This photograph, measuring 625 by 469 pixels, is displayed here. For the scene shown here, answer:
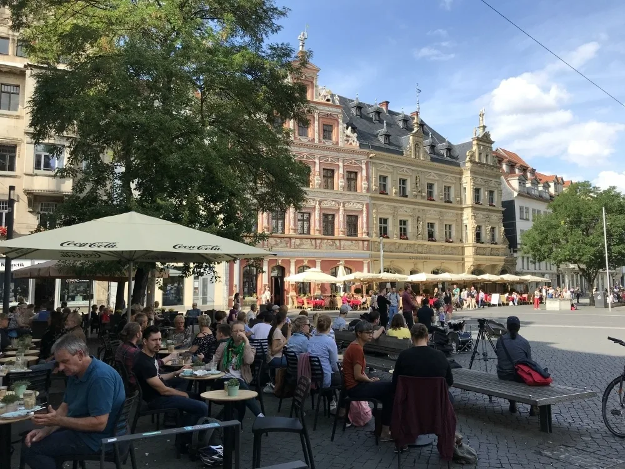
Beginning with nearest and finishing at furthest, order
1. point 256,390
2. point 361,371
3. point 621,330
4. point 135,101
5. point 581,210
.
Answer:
point 361,371
point 256,390
point 135,101
point 621,330
point 581,210

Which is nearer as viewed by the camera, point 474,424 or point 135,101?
point 474,424

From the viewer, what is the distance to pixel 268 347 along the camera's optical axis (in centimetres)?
916

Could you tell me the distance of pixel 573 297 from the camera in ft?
160

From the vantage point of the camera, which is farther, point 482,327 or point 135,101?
point 135,101

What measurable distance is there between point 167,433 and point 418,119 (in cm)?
4327

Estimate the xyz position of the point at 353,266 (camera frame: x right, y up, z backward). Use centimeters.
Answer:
(289, -223, -3784)

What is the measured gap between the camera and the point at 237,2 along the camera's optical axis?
14.9m

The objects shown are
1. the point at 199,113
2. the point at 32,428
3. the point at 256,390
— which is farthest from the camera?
the point at 199,113

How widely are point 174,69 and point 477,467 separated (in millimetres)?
10553

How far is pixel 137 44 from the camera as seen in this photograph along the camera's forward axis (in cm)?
1269

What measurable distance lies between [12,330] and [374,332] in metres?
8.01

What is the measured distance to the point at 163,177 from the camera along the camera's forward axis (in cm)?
1284

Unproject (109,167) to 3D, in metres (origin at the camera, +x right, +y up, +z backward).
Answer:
(-5.29, 1.75, -13.97)

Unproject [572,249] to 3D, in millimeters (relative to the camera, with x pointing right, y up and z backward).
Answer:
(19507, -1147, -40156)

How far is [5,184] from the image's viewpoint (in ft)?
86.4

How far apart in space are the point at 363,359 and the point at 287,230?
29.3 metres

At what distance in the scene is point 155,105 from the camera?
13.0 m

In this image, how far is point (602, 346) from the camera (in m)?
15.3

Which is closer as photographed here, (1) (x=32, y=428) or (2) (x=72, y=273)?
(1) (x=32, y=428)

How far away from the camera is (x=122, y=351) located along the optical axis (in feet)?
21.6

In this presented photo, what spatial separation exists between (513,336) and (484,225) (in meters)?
40.8

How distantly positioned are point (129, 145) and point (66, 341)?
9.37 m
